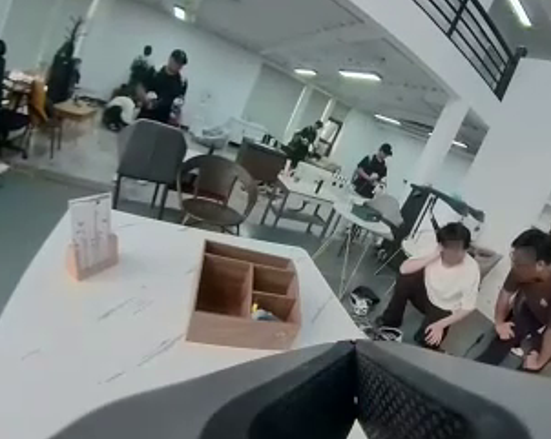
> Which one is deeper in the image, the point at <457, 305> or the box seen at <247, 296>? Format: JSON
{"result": "point at <457, 305>"}
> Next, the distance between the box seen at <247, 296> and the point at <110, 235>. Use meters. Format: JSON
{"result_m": 0.30}
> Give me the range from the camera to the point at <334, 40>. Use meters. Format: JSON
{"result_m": 3.37}
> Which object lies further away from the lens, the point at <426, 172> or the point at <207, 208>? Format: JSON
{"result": "point at <426, 172>"}
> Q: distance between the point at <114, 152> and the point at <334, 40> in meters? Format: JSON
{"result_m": 3.56}
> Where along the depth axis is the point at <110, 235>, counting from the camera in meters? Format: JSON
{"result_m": 0.55}
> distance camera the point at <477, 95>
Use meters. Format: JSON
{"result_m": 2.89}
